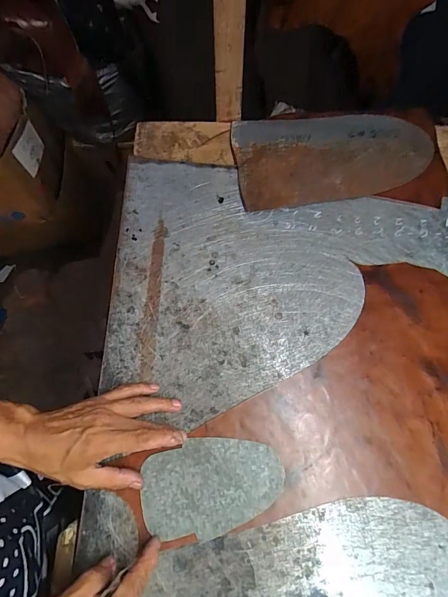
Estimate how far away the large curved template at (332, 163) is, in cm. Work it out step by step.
Edge pixels: (235, 163), (435, 150)
Real span: about 29.3 cm
Span in pixels = sqrt((435 - 235)^2 + (163 - 150)^2) = 200 px
Focal length: about 350 px
Depth = focal length * real span / span in pixels = 350 * 29.3 / 200 = 51.3 cm
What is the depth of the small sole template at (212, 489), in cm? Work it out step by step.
Edge pixels: (140, 489), (283, 489)
Real span: about 15.5 cm
Span in pixels = 283 - 140 = 143 px
Depth = focal length * real span / span in pixels = 350 * 15.5 / 143 = 37.9 cm
